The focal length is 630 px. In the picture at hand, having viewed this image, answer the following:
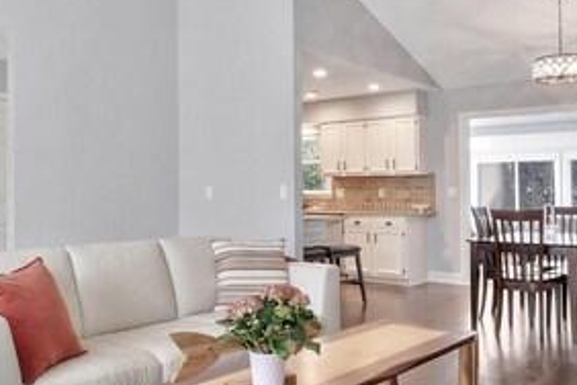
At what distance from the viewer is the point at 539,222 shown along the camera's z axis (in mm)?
4659

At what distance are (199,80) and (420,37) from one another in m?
2.34

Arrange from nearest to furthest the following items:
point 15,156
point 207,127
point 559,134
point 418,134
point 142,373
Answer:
point 142,373 → point 15,156 → point 207,127 → point 418,134 → point 559,134

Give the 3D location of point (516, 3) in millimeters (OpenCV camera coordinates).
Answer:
(2039, -1691, 5583)

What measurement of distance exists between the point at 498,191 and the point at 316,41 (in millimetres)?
6417

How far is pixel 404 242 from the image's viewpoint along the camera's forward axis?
7.29 m

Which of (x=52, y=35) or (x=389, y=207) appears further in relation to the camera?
(x=389, y=207)

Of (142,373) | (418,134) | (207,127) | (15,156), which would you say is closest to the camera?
(142,373)

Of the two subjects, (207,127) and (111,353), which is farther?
(207,127)

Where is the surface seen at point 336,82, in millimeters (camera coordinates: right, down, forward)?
(556, -1256, 7202)

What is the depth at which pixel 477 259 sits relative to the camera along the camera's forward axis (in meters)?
5.09

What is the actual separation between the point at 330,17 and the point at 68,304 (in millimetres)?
3745

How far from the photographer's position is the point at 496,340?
4.48 meters

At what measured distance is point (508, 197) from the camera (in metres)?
10.7

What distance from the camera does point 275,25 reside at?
17.3 feet

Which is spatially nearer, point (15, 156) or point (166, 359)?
point (166, 359)

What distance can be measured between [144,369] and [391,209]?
5.59m

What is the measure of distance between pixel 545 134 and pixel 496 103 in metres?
3.50

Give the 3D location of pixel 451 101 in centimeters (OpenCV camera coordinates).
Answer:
(193, -108, 742)

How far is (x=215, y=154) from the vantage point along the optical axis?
577 centimetres

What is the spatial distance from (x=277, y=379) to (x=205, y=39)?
14.5 feet

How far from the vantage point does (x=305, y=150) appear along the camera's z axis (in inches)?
344

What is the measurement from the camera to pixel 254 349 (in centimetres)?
199
